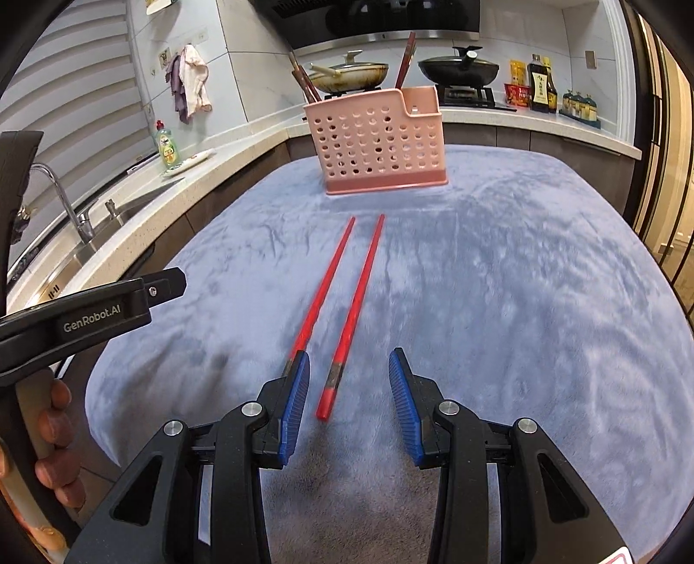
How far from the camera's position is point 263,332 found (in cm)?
21.3

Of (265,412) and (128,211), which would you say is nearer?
(265,412)

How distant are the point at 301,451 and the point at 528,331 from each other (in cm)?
17.0

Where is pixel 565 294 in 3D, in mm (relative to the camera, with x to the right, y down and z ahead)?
(179, 2, 169)

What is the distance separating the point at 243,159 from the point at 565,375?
72.3 cm

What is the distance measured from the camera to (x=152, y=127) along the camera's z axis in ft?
2.572

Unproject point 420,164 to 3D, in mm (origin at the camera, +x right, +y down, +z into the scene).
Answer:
(99, -177, 338)

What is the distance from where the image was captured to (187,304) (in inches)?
10.42

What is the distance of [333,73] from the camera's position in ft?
2.268

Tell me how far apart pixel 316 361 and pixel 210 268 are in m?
0.215

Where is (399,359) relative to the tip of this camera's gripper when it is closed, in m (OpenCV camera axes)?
(0.020, -0.008, -0.022)

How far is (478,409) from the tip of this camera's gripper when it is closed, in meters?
0.081

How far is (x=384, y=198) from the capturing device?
34.6 cm

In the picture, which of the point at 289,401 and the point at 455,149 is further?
the point at 455,149

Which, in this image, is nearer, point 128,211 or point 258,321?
point 258,321

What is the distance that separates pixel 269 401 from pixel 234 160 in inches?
25.16

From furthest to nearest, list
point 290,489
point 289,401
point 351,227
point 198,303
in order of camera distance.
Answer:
point 351,227 > point 198,303 > point 290,489 > point 289,401

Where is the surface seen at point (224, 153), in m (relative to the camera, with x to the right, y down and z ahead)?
(-0.351, -0.389, 0.630)

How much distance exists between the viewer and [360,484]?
0.382ft

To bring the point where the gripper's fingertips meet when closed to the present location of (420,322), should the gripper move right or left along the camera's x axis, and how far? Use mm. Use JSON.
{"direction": "right", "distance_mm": 51}

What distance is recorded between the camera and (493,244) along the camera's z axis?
23.2cm

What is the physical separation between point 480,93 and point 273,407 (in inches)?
45.57

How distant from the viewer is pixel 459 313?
0.186 m

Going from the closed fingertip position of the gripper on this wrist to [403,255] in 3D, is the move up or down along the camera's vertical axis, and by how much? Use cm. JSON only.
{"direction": "up", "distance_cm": 7.0}

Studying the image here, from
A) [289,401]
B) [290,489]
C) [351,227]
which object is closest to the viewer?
[289,401]

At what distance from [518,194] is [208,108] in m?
1.019

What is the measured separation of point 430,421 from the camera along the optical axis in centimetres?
6.9
